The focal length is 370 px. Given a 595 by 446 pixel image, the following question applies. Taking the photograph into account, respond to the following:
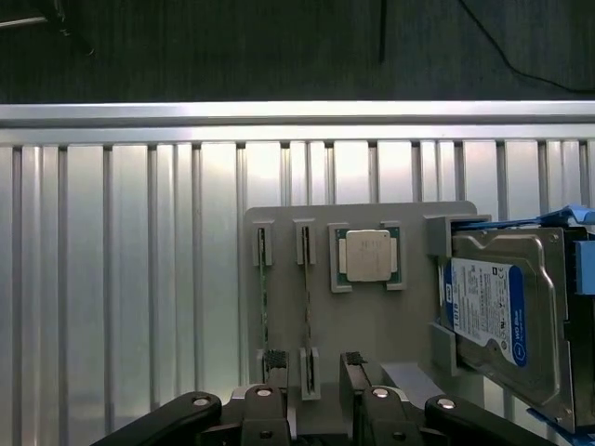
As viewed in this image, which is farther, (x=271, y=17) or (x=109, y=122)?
(x=271, y=17)

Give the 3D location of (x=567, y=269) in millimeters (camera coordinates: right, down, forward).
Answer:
(132, 21, 177)

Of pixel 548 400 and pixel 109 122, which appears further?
pixel 109 122

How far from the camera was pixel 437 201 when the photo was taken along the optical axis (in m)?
0.333

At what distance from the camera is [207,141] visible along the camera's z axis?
0.331 m

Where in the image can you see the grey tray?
(391, 321)

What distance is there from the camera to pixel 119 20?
1.185 metres

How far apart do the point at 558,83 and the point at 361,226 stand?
4.416 ft

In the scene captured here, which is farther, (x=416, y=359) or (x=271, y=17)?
(x=271, y=17)

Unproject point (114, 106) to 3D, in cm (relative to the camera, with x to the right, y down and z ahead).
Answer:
(-16.4, -10.9, 32.7)

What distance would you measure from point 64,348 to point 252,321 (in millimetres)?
168

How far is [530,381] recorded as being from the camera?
20.2cm

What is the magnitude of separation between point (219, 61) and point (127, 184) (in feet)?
3.284

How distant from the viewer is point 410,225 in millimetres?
324

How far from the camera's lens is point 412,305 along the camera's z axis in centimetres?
32.1

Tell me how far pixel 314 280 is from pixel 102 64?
1.211 metres

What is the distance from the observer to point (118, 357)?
320mm

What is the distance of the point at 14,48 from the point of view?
1166 mm
